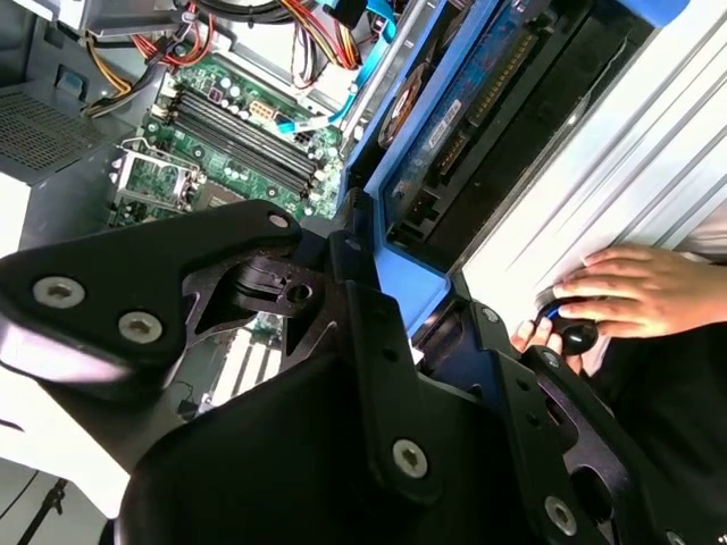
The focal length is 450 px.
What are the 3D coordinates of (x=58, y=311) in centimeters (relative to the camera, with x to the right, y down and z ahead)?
(-4.3, 0.6, 6.2)

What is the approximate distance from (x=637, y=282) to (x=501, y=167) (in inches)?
15.77

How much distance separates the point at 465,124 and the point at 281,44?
0.997ft

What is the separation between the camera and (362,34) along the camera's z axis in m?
0.368

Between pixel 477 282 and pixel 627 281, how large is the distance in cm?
14.8

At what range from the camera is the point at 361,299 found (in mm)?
93

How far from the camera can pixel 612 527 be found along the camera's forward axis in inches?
3.54

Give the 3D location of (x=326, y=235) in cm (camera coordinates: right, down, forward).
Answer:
(-1.0, -1.0, 12.4)

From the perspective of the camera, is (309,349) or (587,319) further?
(587,319)

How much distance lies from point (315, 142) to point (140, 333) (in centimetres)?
35.7

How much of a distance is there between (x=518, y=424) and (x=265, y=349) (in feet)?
1.451

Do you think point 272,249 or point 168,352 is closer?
point 168,352

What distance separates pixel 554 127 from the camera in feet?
0.393

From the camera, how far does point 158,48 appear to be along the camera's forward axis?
1.093 ft

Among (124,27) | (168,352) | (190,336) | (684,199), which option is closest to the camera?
(168,352)

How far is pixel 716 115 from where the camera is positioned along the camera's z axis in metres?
0.406

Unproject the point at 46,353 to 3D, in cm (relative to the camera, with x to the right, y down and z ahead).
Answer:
(-4.3, 1.1, 6.1)

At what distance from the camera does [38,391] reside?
62 mm

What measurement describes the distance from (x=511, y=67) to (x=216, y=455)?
112 millimetres

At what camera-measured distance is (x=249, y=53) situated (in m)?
0.376

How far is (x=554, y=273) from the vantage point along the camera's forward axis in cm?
49.0

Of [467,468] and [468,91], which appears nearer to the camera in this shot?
[467,468]

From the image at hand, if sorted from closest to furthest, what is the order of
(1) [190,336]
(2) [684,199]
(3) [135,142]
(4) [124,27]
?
1. (1) [190,336]
2. (4) [124,27]
3. (3) [135,142]
4. (2) [684,199]
